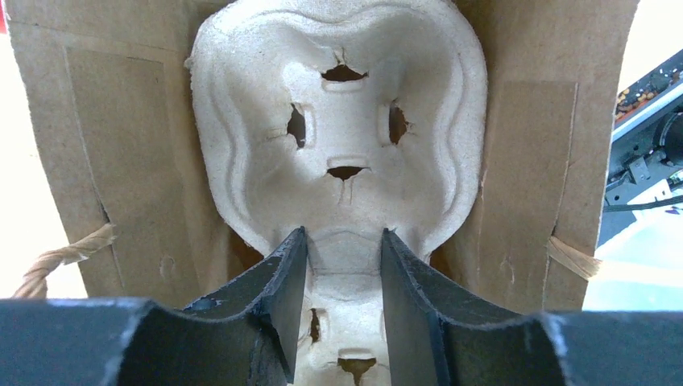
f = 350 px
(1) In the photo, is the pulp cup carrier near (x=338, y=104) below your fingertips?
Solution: no
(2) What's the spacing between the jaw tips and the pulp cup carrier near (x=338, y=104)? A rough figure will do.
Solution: ~6 cm
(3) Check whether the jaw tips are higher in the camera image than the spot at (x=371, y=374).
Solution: yes
